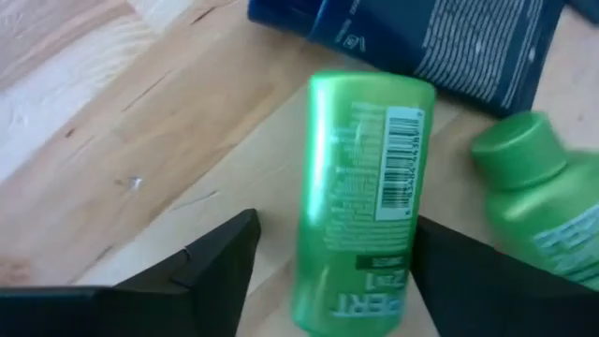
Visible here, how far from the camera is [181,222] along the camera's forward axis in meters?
0.100

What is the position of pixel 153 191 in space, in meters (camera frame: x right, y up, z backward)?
(-0.048, -0.007, -0.097)

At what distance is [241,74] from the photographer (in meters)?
0.093

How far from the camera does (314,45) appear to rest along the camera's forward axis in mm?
94

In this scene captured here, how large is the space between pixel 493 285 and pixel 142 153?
100 mm

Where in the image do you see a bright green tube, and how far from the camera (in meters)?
(360, 188), 0.075 meters

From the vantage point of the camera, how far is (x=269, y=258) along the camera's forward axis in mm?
105

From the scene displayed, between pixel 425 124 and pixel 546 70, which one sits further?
pixel 546 70

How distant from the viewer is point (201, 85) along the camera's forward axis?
9.2 cm

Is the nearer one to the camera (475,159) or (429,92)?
(429,92)

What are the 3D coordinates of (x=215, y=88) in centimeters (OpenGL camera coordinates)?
(-2.7, 2.5, -9.3)

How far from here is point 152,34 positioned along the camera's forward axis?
8.9 centimetres

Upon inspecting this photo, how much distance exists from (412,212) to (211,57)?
0.073m

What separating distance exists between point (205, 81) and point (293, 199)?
0.152 feet

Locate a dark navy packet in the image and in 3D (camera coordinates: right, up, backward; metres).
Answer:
(421, 38), at (0.032, 0.035, -0.080)

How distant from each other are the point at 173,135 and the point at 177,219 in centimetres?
2.8

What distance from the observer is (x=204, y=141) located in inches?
3.77

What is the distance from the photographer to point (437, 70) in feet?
0.276
